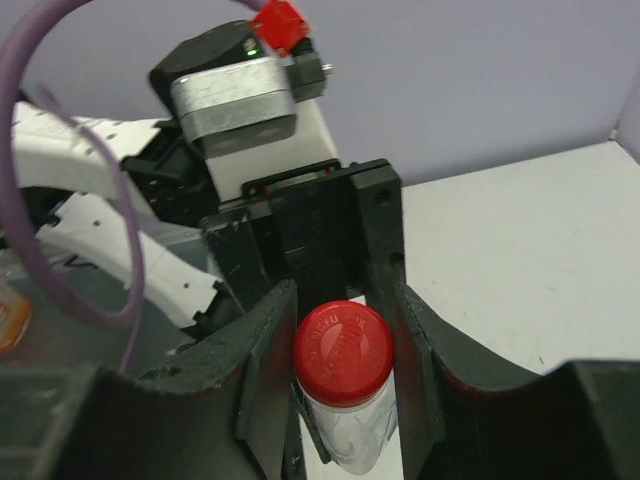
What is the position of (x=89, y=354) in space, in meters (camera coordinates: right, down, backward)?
(-0.365, 0.182, -0.712)

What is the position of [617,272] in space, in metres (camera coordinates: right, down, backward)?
(0.471, 0.052, -0.649)

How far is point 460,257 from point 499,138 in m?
0.259

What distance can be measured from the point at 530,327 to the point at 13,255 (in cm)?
95.8

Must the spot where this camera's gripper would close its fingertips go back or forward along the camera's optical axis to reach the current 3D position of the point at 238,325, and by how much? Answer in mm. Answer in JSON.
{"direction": "back", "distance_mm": 43}

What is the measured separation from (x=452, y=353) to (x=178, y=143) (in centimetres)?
29.5

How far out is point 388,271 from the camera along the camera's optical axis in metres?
0.207

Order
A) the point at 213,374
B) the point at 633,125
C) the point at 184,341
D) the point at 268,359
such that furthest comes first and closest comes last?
the point at 633,125 → the point at 184,341 → the point at 268,359 → the point at 213,374

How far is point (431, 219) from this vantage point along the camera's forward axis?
0.777 meters

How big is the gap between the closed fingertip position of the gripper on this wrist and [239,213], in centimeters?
6.8

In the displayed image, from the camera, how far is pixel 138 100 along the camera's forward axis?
65.2 centimetres

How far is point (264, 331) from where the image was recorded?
3.97 inches

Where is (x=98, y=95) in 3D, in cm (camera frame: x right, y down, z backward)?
(-31.5, -20.6, -63.9)

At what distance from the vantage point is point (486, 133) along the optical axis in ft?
2.582

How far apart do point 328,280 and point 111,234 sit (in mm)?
346

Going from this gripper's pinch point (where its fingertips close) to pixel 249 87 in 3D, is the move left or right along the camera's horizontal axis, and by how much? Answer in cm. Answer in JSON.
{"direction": "left", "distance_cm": 3.3}

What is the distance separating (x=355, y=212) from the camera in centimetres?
20.6

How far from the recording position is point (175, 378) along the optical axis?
0.071 meters

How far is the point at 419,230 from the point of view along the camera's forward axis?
2.512 feet

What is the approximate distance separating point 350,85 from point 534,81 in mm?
323

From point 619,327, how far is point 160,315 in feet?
2.337

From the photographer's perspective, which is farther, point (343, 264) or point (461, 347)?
point (343, 264)

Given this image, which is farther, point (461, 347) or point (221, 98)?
point (221, 98)

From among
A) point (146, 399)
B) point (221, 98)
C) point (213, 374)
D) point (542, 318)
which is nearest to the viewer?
point (146, 399)

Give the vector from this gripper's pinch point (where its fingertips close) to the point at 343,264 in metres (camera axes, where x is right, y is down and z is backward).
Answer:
(0.005, -0.005, -0.084)

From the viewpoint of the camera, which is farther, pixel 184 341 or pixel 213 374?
pixel 184 341

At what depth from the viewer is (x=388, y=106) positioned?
28.14 inches
